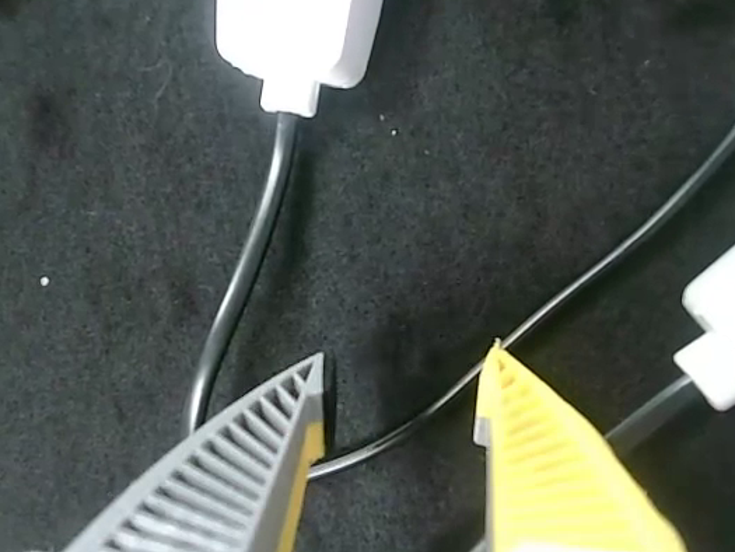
[request] Which is the far one, the surface at column 730, row 388 or the surface at column 354, row 279?
[reply] surface at column 354, row 279
[request] What's the depth to the surface at column 567, row 489? Use centimeters. Number only.
[reply] 9.0
[request] How distant is the surface at column 427, row 369 from the surface at column 730, row 388? Use centimeters. Number only.
[reply] 5.5
